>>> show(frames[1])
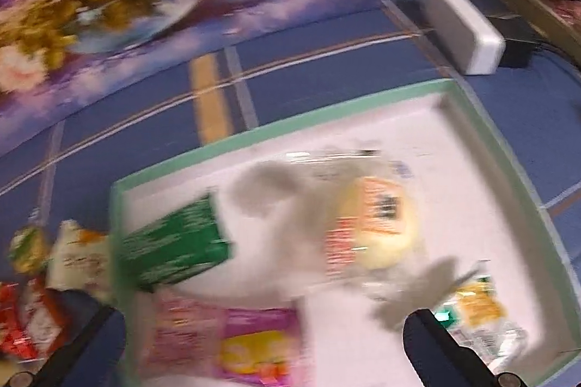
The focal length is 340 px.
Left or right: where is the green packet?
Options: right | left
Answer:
left
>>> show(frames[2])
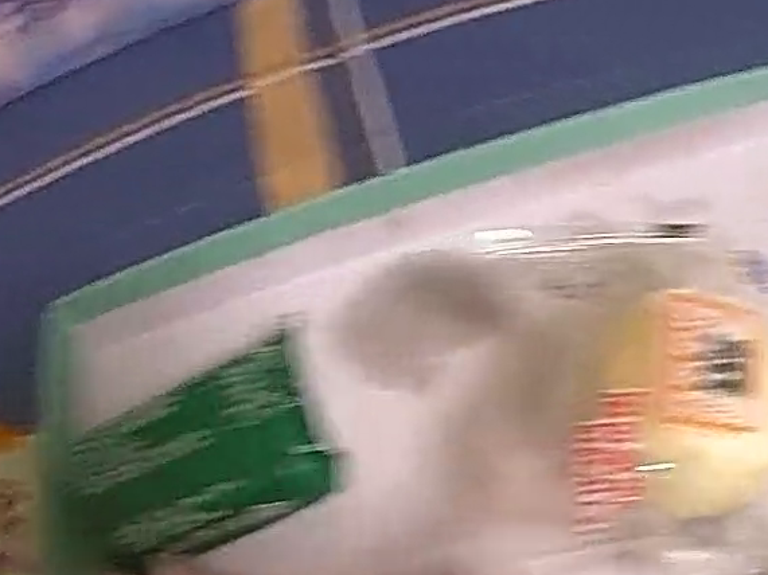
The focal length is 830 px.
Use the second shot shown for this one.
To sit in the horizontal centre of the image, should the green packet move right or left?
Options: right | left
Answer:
right
